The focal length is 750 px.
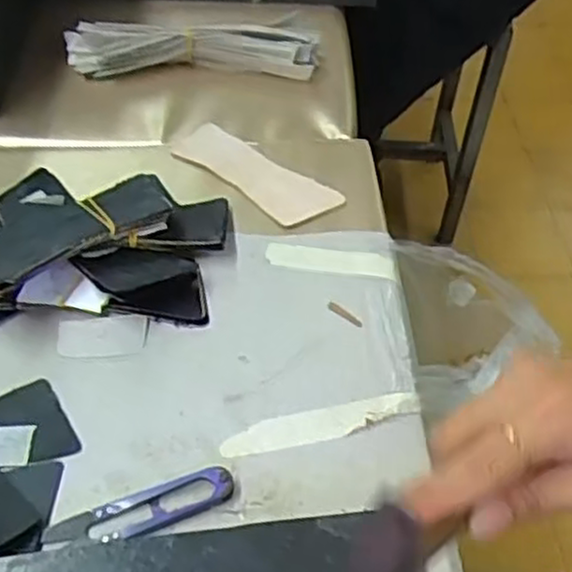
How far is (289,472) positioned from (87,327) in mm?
151

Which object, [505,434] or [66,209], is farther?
[66,209]

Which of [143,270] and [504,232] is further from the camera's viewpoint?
[504,232]

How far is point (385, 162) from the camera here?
153.4 centimetres

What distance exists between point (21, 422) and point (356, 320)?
20.2 centimetres

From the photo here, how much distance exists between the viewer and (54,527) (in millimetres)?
377

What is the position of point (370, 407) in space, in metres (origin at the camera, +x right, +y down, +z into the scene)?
(0.048, 0.069, 0.424)

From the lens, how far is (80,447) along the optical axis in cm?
40.7

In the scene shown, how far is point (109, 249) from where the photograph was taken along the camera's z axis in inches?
18.54

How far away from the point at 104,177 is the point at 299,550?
313mm

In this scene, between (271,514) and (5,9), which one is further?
(5,9)

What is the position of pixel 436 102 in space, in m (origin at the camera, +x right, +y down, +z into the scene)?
(0.288, -0.350, 1.417)

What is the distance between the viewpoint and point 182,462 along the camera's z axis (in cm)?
40.4

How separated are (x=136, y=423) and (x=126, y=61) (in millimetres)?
343

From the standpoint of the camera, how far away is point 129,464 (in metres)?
0.402

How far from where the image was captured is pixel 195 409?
1.395ft

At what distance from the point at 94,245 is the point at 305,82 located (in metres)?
0.269

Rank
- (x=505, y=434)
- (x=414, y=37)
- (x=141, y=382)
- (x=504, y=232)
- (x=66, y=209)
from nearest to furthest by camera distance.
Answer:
(x=505, y=434), (x=141, y=382), (x=66, y=209), (x=414, y=37), (x=504, y=232)

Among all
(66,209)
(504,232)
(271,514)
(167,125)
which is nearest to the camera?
(271,514)

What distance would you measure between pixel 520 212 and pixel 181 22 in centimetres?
109.7

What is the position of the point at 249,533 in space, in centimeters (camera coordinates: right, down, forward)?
(-1.7, 11.6, 35.7)

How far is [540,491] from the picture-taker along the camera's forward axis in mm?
290

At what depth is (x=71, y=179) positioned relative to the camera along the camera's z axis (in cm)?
53.9
